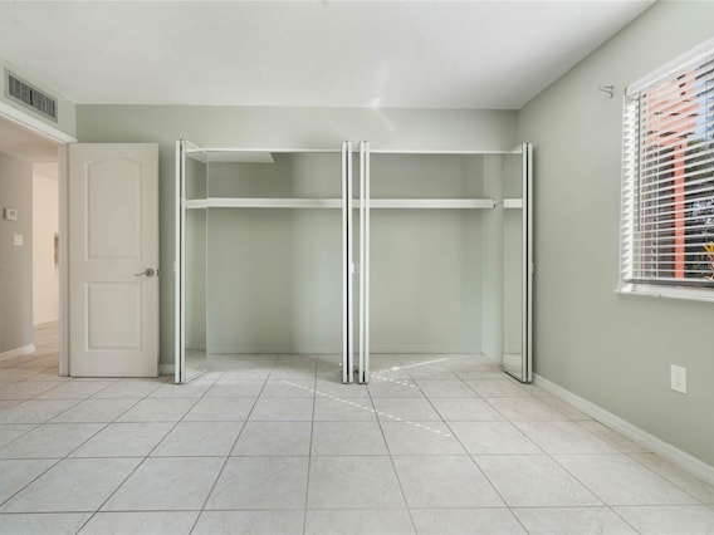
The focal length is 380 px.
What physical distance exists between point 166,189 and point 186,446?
2.51 metres

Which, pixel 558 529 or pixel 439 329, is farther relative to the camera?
pixel 439 329

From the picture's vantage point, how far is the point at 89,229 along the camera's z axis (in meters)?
3.46

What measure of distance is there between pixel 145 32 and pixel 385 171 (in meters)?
2.55

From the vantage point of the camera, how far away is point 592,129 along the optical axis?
2.77 meters

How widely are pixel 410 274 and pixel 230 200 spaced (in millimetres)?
2149

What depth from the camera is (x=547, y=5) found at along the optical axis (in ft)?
7.64

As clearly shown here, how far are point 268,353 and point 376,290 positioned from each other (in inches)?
55.9

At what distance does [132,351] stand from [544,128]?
4.20 meters

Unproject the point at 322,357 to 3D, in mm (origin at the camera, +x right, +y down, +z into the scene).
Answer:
(-390, 994, 4228)

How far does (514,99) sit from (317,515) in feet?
12.2

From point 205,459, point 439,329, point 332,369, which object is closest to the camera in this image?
point 205,459

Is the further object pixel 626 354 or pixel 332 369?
pixel 332 369

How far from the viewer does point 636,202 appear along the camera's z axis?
2.46 metres

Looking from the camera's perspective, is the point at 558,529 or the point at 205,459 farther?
the point at 205,459

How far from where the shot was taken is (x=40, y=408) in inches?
105

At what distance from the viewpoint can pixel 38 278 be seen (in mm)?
6365

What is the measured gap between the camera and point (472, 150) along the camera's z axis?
3867 millimetres

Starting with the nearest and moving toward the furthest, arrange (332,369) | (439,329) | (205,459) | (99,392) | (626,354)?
(205,459) < (626,354) < (99,392) < (332,369) < (439,329)

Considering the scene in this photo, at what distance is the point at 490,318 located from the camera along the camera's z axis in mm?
4321

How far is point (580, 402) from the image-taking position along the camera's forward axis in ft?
9.43

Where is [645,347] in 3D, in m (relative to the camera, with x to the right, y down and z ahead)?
(1.68, 0.47, 2.33)

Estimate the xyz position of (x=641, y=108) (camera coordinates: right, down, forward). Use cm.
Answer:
(172, -96, 242)
